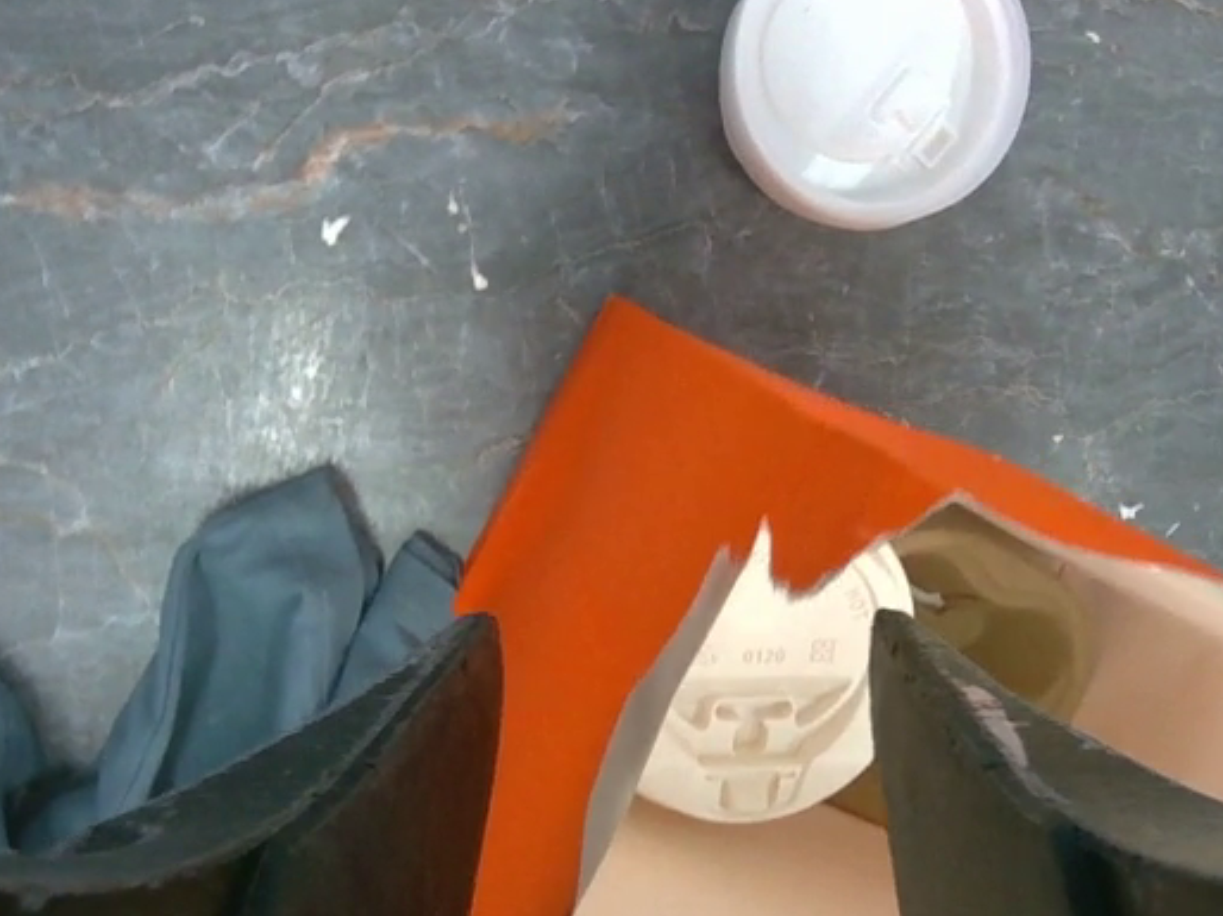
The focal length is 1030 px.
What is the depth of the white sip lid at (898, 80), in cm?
31.5
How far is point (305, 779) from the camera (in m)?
0.088
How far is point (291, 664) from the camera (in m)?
0.329
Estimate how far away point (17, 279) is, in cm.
31.2
